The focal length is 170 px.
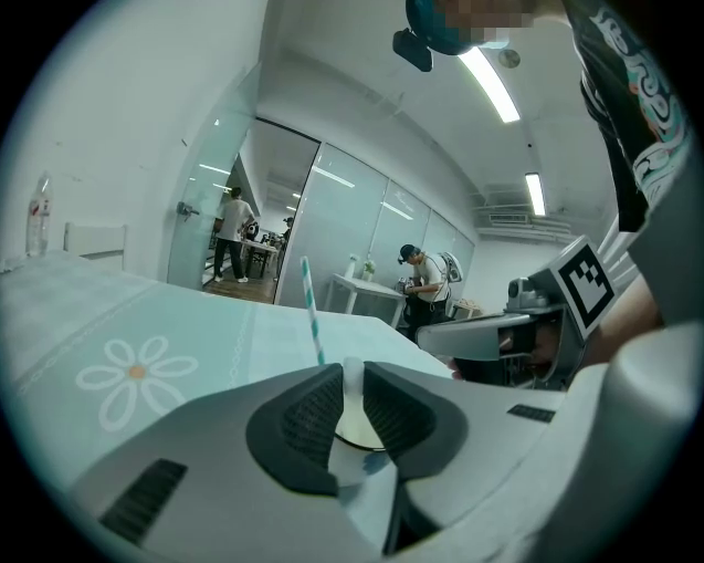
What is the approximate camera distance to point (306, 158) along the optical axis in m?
2.14

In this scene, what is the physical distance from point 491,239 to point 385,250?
12.000 ft

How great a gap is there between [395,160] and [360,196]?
93.0 cm

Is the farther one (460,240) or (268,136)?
(460,240)

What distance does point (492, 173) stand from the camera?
2.30 m

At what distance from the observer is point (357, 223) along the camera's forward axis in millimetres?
2194

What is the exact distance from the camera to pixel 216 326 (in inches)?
10.13

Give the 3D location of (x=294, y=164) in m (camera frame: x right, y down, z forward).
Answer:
(-0.952, -1.938, 2.339)

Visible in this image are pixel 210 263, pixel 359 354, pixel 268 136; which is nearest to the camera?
pixel 359 354

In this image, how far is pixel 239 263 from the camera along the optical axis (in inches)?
107.06

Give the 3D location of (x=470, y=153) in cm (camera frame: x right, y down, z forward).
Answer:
(207.3, -225.0, 211.3)

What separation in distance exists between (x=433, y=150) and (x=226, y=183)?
3446 millimetres

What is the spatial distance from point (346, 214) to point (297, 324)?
6.442ft

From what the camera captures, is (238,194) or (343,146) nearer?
(343,146)

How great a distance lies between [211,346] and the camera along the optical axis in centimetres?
20.7

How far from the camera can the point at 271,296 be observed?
270.6 cm

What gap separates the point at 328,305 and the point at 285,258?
793 millimetres

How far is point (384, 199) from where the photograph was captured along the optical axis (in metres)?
2.30

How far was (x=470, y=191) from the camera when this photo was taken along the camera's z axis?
3292 millimetres

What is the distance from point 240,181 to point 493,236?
20.396 feet

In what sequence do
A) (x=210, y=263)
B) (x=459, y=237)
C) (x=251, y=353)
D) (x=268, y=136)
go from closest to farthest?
(x=251, y=353)
(x=268, y=136)
(x=210, y=263)
(x=459, y=237)

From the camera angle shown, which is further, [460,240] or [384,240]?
[460,240]

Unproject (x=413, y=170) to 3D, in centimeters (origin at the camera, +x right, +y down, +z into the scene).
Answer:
(105.8, -189.4, 244.4)
